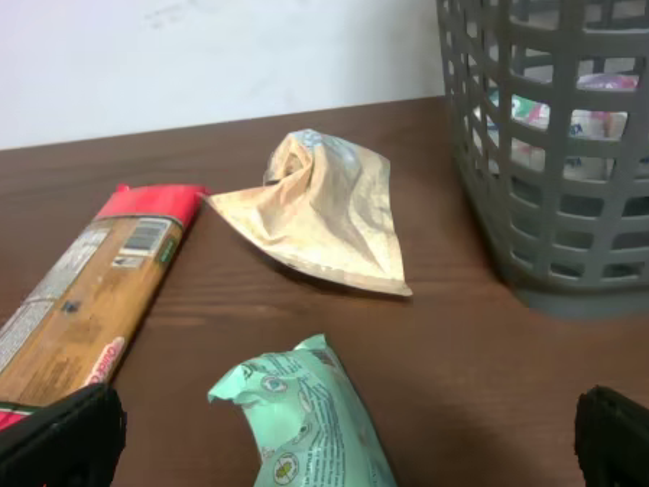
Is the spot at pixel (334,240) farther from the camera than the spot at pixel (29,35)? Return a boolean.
False

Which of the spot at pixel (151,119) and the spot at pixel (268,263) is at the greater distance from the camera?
The spot at pixel (151,119)

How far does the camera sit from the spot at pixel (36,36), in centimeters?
~56.2 centimetres

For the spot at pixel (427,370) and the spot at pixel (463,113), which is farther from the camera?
The spot at pixel (463,113)

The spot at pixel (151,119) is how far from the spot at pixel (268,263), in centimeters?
~35.0 centimetres

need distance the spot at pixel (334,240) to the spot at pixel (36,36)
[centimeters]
~47.2 centimetres

